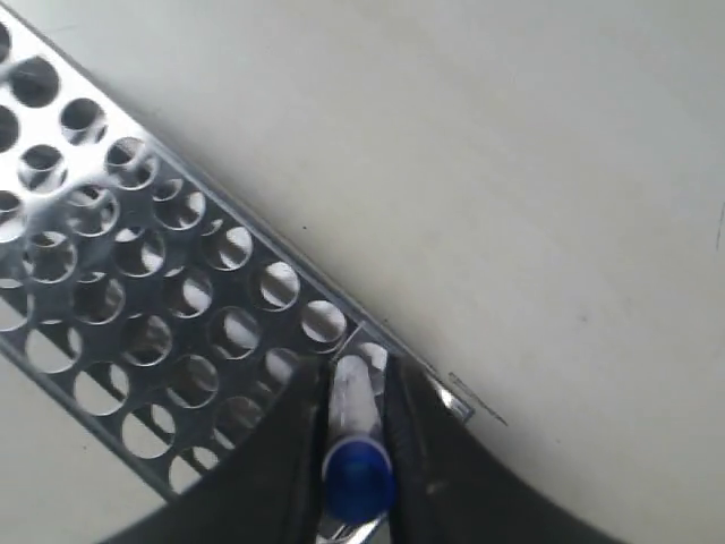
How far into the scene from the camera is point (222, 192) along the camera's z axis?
0.761 feet

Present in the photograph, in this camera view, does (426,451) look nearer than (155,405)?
Yes

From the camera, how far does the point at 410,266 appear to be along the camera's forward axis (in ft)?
1.030

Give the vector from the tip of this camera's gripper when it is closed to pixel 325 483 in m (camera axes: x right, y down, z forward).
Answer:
(-0.005, 0.007, -0.027)

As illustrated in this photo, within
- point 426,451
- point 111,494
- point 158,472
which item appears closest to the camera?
point 426,451

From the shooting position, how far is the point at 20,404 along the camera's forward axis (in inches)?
12.19

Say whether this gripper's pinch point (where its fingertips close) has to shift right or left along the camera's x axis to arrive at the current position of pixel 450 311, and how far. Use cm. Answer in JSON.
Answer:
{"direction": "right", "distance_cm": 5.1}

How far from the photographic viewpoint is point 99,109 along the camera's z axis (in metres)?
0.231

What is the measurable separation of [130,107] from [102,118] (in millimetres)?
93

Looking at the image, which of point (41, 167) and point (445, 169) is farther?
point (445, 169)

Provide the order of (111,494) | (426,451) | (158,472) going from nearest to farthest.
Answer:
(426,451) < (158,472) < (111,494)

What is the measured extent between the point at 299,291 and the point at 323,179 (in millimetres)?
106

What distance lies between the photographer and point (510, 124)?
320 millimetres

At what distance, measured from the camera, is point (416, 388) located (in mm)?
100

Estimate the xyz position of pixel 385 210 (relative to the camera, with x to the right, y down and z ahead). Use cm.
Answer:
(1.4, -2.2, 31.6)

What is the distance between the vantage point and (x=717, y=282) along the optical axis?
1.033ft

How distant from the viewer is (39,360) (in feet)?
0.753

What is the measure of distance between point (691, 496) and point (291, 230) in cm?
26.4

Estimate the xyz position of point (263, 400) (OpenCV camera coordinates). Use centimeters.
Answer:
(-4.0, 6.2, 22.7)

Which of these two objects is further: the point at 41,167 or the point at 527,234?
the point at 527,234

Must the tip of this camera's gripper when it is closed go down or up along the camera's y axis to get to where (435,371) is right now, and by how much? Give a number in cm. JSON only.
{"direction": "down", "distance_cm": 3.6}

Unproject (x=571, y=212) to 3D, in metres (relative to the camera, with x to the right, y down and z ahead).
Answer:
(0.119, -0.020, 0.317)

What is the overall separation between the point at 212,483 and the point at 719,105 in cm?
35.3

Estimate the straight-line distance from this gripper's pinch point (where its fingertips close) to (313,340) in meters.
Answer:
0.110

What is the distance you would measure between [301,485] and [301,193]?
254 millimetres

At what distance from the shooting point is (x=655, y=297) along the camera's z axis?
31.4 cm

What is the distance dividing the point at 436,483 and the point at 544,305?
10.17 inches
